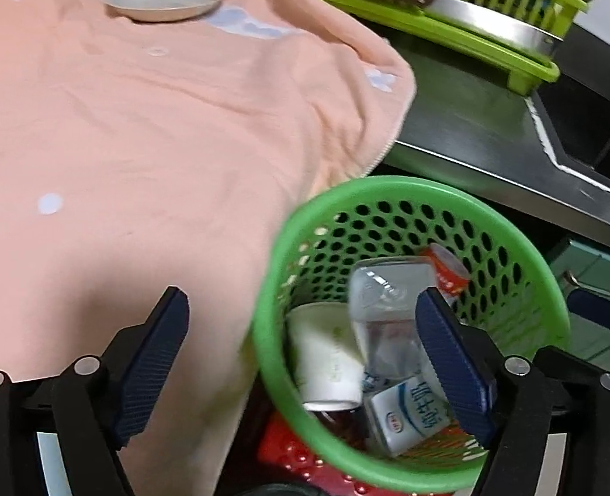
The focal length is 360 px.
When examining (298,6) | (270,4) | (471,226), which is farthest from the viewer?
(270,4)

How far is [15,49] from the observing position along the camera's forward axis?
0.913 feet

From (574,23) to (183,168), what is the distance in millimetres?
815

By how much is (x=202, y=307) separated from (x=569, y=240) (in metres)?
0.402

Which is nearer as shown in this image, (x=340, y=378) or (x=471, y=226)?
(x=340, y=378)

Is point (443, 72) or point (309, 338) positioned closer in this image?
point (309, 338)

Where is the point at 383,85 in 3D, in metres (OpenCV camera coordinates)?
(0.086, -0.173, 0.354)

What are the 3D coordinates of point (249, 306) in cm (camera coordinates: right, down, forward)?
(-3.3, 3.6, 21.5)

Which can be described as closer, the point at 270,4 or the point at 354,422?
the point at 354,422

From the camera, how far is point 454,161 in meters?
0.310

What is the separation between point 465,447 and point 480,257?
195mm

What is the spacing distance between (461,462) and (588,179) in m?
0.354

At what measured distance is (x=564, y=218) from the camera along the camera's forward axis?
1.035 feet

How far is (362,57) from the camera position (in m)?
0.378

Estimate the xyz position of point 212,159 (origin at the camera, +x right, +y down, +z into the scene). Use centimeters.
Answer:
(-6.7, -6.3, 24.9)

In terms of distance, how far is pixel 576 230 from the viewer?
0.321m

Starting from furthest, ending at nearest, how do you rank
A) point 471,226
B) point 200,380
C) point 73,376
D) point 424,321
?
point 471,226 > point 200,380 > point 424,321 > point 73,376

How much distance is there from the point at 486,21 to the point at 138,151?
1.395 feet

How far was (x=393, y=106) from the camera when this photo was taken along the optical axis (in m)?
0.328

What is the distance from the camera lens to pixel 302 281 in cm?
34.2

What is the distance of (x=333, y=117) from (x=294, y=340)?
197 millimetres

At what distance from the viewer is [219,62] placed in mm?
329

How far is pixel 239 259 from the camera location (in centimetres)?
21.3
